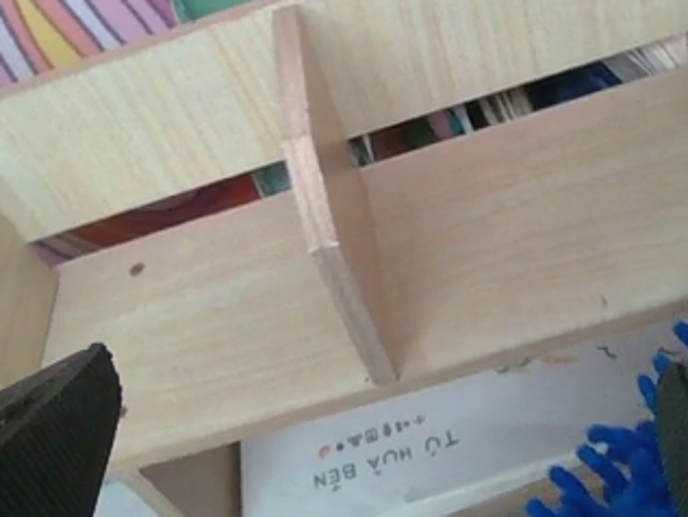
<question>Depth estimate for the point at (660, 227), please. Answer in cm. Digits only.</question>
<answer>37.5</answer>
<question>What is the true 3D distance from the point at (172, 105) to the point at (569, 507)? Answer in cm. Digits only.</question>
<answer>27.0</answer>
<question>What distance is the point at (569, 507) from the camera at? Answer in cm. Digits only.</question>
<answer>25.1</answer>
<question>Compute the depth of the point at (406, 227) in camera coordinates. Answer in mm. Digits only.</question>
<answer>427</answer>
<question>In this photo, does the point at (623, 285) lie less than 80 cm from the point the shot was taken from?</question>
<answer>Yes</answer>
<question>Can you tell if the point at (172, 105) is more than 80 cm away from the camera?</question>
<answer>No</answer>
